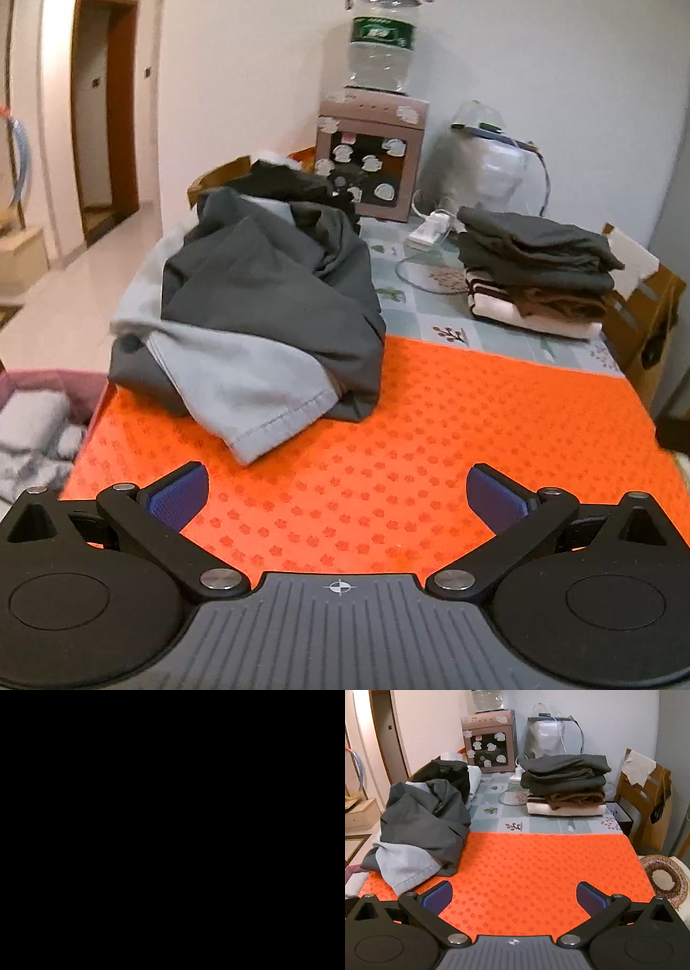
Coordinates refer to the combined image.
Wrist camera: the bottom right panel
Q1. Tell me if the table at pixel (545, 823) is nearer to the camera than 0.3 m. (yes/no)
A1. No

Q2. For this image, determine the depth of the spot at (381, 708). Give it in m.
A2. 2.542 m

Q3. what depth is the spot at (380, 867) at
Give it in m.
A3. 0.420 m

